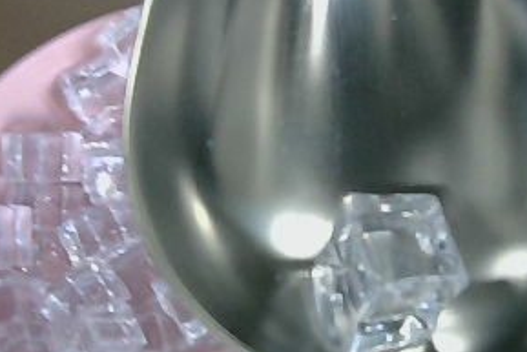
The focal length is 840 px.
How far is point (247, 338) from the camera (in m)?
0.136
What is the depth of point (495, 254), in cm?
15.4
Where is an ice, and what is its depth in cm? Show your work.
Pixel: (389, 269)
Edge pixels: (312, 277), (465, 277)
Apparent size = 465 - 312 = 153 px
Real size: about 2.7 cm
Depth = focal length * real size / apparent size = 840 * 2.7 / 153 = 14.8 cm
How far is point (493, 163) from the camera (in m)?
0.159
